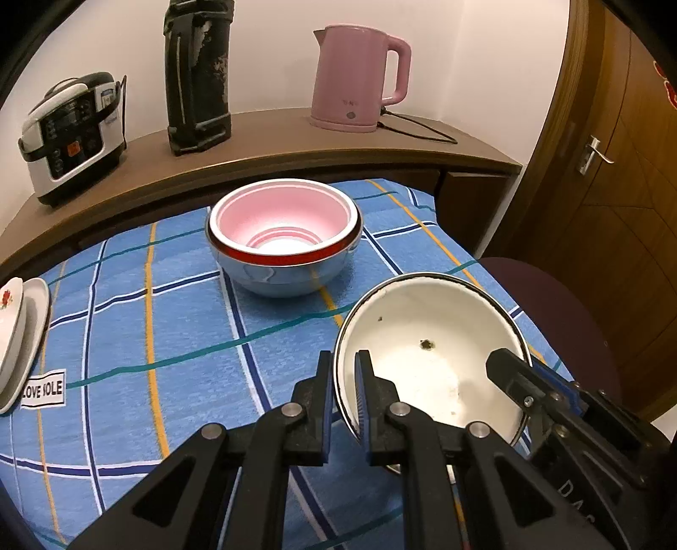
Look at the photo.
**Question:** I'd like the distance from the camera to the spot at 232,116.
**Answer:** ~508 millimetres

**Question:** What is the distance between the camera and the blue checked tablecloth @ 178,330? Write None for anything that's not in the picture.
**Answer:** ~184 millimetres

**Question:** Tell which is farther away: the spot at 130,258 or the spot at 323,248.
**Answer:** the spot at 130,258

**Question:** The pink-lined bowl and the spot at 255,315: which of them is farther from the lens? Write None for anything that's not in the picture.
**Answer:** the pink-lined bowl

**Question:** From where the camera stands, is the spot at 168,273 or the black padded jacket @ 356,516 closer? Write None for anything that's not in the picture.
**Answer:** None

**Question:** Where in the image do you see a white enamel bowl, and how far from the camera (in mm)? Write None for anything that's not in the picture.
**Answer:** 427,360, 157 millimetres

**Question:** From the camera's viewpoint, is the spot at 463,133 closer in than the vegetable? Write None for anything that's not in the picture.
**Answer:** None

